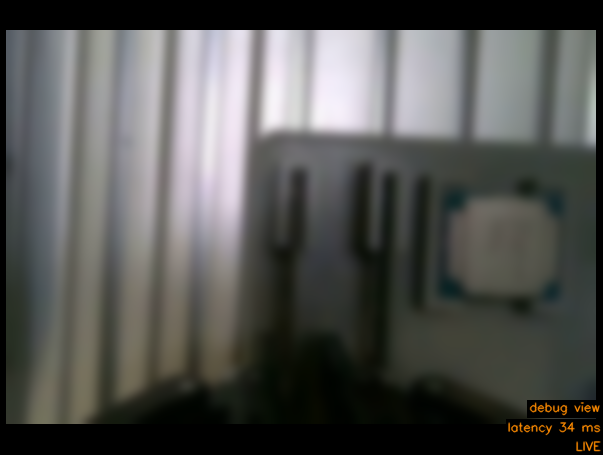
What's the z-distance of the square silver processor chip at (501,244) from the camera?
I'd say 7 in.

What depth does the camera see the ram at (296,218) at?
The depth is 6 in.

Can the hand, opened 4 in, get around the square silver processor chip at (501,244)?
yes

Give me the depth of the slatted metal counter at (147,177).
7 in or so.

